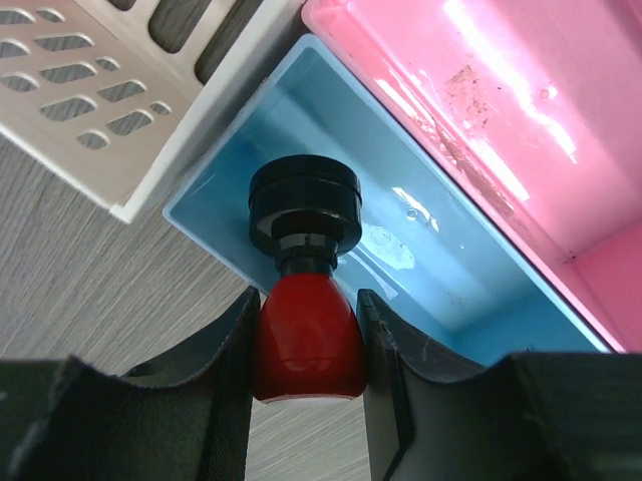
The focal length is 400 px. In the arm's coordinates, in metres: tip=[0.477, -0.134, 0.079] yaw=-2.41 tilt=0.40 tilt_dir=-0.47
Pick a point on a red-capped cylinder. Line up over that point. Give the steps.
Red-capped cylinder: pixel (306, 342)
Spot straight below the gripper: (313, 290)
Offset right in the image ~ 0.006 m
Offset up in the image ~ 0.014 m (measured parallel to the ground, though from here the point appears below the landing spot)
Image right, in the arm's axes = (cos(yaw), sin(yaw)) = (cos(-2.41), sin(-2.41)) = (-0.744, -0.668)
Image up, in the arm's axes = (-sin(yaw), cos(yaw)) = (0.668, -0.744)
Move = offset right * image right + offset up * image up = 0.006 * (-0.744, -0.668) + 0.014 * (0.668, -0.744) = (0.005, -0.014) m
Target = tip + move = (0.477, -0.134) + (0.005, -0.014) = (0.482, -0.148) m
Length of the move = sqrt(0.005**2 + (-0.014)**2) = 0.015 m
Lined up before moving (within 0.02 m)? 0.015 < 0.02, so yes
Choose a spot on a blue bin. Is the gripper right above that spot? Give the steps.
Blue bin: pixel (451, 272)
Spot straight below the gripper: (313, 290)
Offset right in the image ~ 0.064 m
Offset up in the image ~ -0.023 m (measured parallel to the ground, though from here the point appears above the landing spot)
Image right, in the arm's axes = (cos(yaw), sin(yaw)) = (cos(-2.41), sin(-2.41)) = (-0.744, -0.668)
Image up, in the arm's axes = (-sin(yaw), cos(yaw)) = (0.668, -0.744)
Move = offset right * image right + offset up * image up = 0.064 * (-0.744, -0.668) + (-0.023) * (0.668, -0.744) = (-0.063, -0.026) m
Target = tip + move = (0.477, -0.134) + (-0.063, -0.026) = (0.414, -0.160) m
Length of the move = sqrt((-0.063)**2 + (-0.026)**2) = 0.068 m
Lined up (within 0.02 m)? 0.068 >= 0.02, so no
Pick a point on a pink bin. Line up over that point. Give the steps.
Pink bin: pixel (522, 120)
Spot straight below the gripper: (313, 290)
Offset right in the image ~ 0.078 m
Offset up in the image ~ 0.055 m
Image right, in the arm's axes = (cos(yaw), sin(yaw)) = (cos(-2.41), sin(-2.41)) = (-0.744, -0.668)
Image up, in the arm's axes = (-sin(yaw), cos(yaw)) = (0.668, -0.744)
Move = offset right * image right + offset up * image up = 0.078 * (-0.744, -0.668) + 0.055 * (0.668, -0.744) = (-0.021, -0.093) m
Target = tip + move = (0.477, -0.134) + (-0.021, -0.093) = (0.456, -0.227) m
Length of the move = sqrt((-0.021)**2 + (-0.093)**2) = 0.095 m
Lined up before moving (within 0.02 m)? 0.095 >= 0.02, so no
